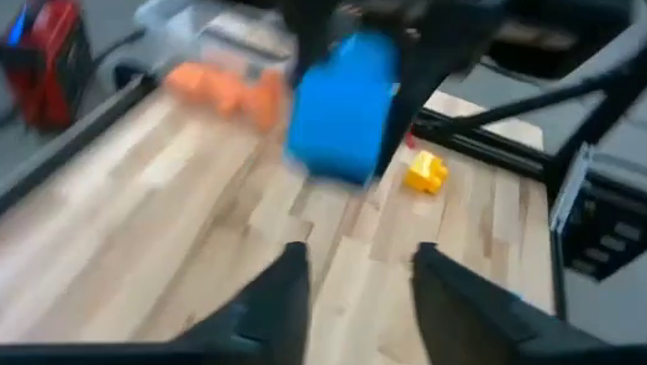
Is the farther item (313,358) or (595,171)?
(595,171)

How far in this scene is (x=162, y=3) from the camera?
0.645 m

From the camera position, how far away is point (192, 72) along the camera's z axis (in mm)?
654

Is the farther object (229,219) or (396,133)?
(229,219)

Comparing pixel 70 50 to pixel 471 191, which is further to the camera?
pixel 70 50

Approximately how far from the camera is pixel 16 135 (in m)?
1.641

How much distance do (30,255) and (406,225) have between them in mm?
499

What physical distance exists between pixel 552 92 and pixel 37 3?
185.5 centimetres

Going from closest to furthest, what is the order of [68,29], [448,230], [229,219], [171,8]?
[229,219] → [448,230] → [171,8] → [68,29]

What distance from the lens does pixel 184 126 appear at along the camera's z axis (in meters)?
0.667

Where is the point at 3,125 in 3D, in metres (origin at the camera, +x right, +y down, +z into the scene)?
(-1.336, -0.236, 1.662)

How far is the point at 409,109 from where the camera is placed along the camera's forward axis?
0.163 metres

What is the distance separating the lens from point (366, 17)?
7.03 inches

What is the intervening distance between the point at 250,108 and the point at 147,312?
0.364 meters

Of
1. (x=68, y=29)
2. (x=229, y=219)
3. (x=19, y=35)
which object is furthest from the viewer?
(x=68, y=29)

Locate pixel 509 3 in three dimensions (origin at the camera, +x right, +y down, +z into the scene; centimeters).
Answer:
(7.7, -7.4, 16.6)

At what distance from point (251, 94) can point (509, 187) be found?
482 millimetres

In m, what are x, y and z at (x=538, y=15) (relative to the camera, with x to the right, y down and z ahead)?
(0.084, -0.065, 0.155)

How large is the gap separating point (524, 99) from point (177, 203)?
572 mm

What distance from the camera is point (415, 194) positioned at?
0.660 metres

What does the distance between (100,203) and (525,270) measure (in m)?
0.619

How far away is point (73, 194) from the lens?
542 mm

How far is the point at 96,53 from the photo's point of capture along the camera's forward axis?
210.6 cm
